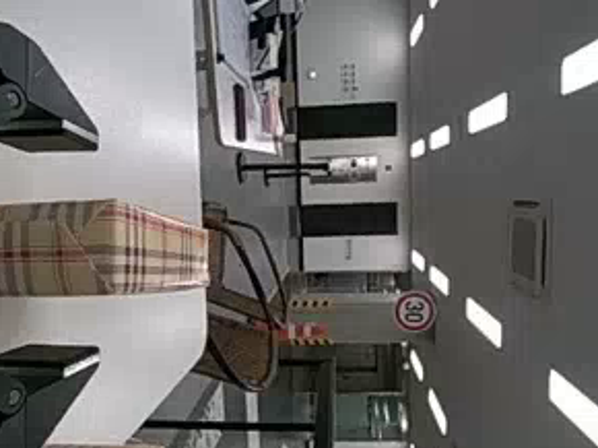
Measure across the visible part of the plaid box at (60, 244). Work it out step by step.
Actual size ≈ 3.0 cm
Opposite edges: (60, 201), (60, 296)
Apparent size = 296 - 201 = 95 px
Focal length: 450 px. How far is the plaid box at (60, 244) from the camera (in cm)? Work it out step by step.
Distance from the camera = focal length * actual size / apparent size = 450 * 3.0 / 95 = 14.2 cm
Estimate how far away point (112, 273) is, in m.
0.137
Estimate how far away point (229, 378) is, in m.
1.272
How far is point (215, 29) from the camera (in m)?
1.080
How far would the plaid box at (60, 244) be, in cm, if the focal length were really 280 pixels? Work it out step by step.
Distance from the camera = focal length * actual size / apparent size = 280 * 3.0 / 95 = 8.8 cm
